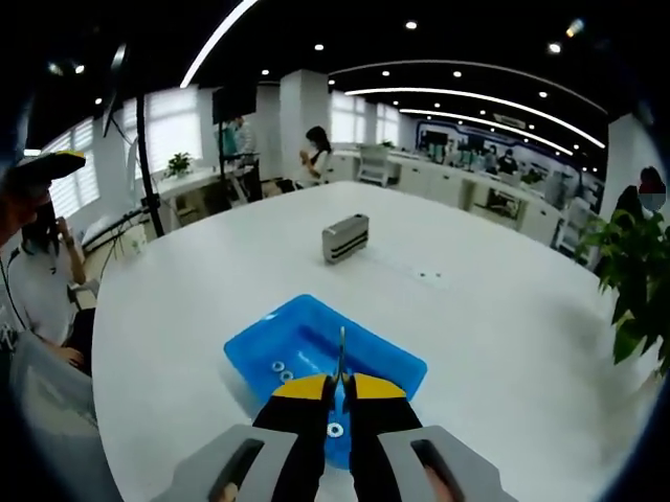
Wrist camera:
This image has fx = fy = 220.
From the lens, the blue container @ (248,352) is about 215mm away.
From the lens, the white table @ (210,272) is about 390mm away.
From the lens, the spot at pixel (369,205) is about 745mm away.
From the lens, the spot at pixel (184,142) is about 2908mm away.
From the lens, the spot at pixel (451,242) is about 521mm away.
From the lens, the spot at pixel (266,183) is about 4279mm away.
